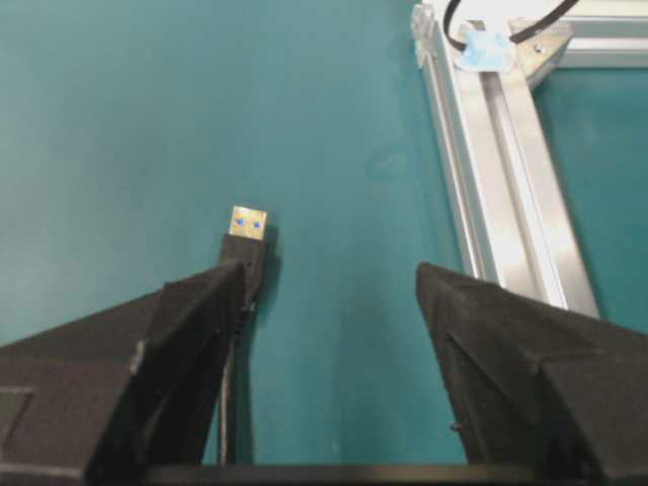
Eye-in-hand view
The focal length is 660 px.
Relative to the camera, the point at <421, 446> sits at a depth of 7.9 in.
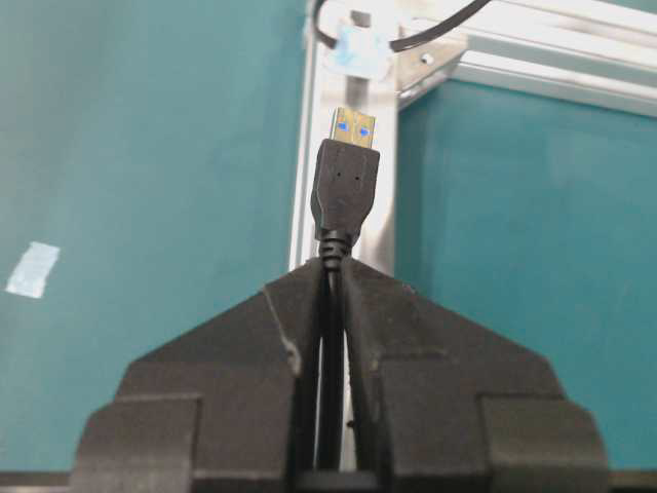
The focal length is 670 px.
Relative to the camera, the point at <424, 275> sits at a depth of 9.3 in.
